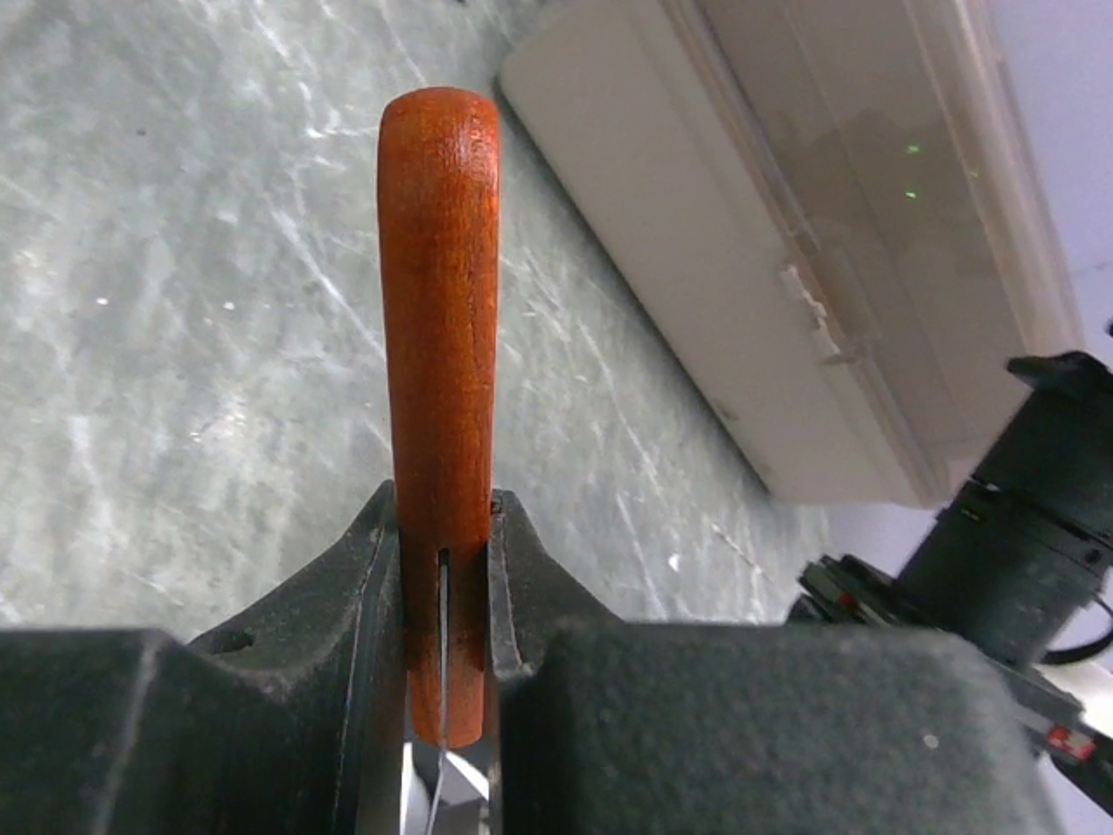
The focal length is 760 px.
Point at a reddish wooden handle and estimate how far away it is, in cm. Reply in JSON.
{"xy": [439, 313], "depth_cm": 9.5}
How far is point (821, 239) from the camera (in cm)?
41.2
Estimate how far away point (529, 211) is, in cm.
42.6
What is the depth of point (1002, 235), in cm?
38.8
